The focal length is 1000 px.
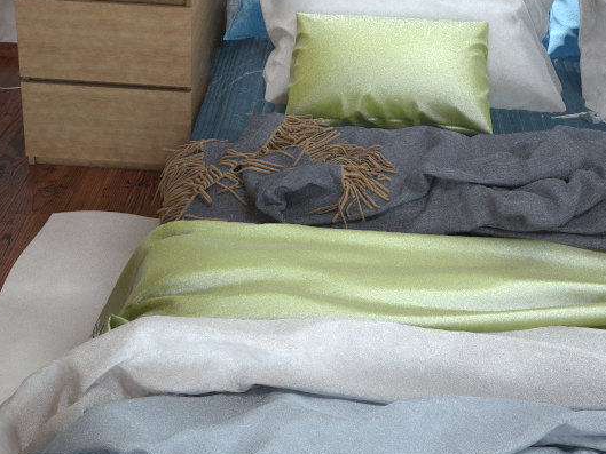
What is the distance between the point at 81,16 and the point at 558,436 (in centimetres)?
151

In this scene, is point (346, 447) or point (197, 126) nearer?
point (346, 447)

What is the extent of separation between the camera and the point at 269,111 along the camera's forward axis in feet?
7.67

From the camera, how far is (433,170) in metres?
1.89

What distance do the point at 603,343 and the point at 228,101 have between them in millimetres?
1134

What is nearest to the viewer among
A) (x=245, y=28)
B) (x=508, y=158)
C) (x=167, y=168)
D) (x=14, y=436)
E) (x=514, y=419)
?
(x=514, y=419)

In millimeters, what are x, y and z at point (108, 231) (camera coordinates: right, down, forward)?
(-451, 5, 2421)

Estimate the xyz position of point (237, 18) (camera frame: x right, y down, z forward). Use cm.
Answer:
(-18, -55, 265)

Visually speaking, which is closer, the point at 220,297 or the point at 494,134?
the point at 220,297

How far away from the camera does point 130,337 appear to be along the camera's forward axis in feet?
5.10

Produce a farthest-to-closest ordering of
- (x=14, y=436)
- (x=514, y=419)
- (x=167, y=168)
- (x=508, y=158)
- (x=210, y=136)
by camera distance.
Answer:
(x=210, y=136) → (x=167, y=168) → (x=508, y=158) → (x=14, y=436) → (x=514, y=419)

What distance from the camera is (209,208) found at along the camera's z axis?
201 centimetres

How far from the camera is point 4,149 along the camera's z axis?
2740mm

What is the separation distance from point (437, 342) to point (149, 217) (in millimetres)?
1051

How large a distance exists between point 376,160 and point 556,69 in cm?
83

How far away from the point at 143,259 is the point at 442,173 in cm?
56

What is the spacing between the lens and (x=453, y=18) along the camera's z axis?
2.38 m

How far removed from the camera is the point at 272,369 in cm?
156

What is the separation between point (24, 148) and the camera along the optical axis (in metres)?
2.75

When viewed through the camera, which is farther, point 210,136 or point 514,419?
point 210,136

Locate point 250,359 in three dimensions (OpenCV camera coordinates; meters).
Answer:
(-0.08, 0.19, 1.57)

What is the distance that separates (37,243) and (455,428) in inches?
48.2

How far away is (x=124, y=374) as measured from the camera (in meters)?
1.56
